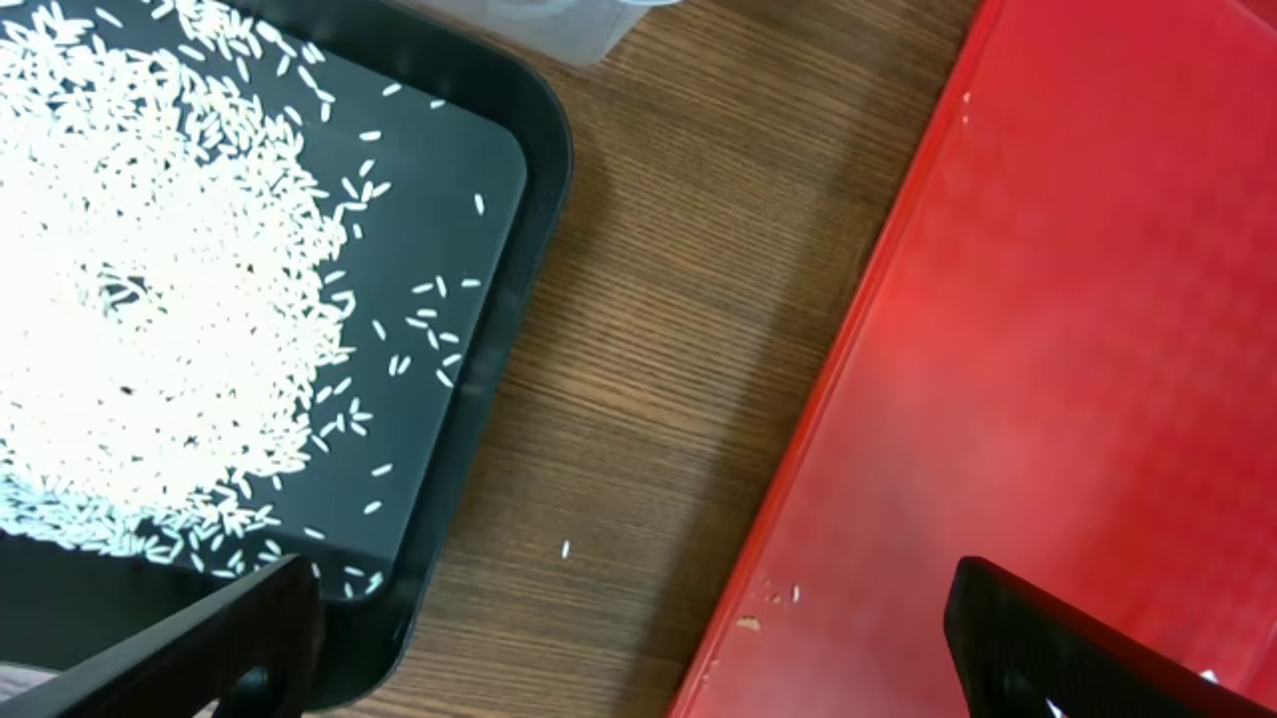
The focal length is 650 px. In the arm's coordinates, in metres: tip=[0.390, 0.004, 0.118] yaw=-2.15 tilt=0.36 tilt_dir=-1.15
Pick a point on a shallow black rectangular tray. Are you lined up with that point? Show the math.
Shallow black rectangular tray: pixel (82, 599)
Where the gripper would land: (563, 403)
Error right in the image ≈ -0.141 m
Error up in the image ≈ -0.051 m
Image right, in the arm's axes = (cos(yaw), sin(yaw)) = (cos(-2.15), sin(-2.15)) = (-0.547, -0.837)
Image up, in the arm's axes = (-sin(yaw), cos(yaw)) = (0.837, -0.547)
Move = error right × image right + error up × image up = -0.141 × (-0.547, -0.837) + (-0.051) × (0.837, -0.547) = (0.034, 0.146) m
Target = tip + move = (0.390, 0.004) + (0.034, 0.146) = (0.424, 0.150) m
Length of the move = √(0.034² + 0.146²) = 0.150 m
Lined up (within 0.02 m)? 0.150 ≥ 0.02, so no
